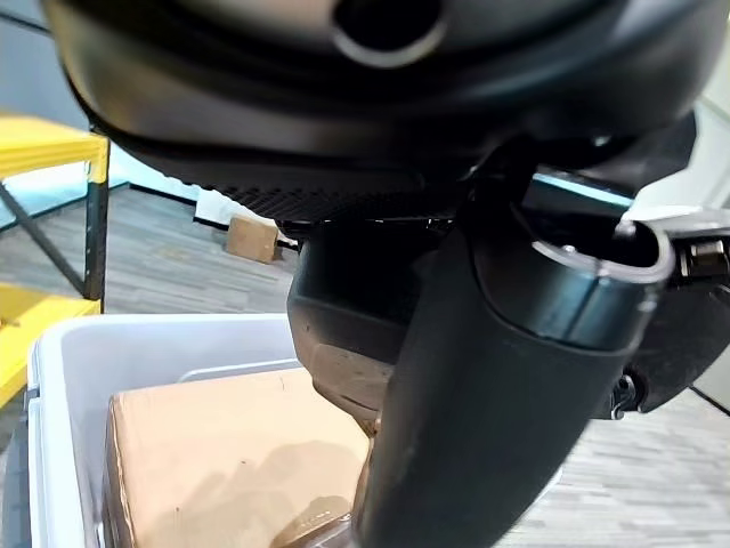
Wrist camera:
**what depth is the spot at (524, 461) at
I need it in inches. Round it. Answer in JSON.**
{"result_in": 3}

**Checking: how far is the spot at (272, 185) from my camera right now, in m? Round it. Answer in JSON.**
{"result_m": 0.06}

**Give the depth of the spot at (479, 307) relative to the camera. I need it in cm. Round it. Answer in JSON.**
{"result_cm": 6}

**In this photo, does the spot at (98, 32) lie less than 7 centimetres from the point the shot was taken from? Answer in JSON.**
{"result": true}

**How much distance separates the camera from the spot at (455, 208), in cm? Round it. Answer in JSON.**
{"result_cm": 8}

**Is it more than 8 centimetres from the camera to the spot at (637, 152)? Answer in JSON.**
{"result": false}

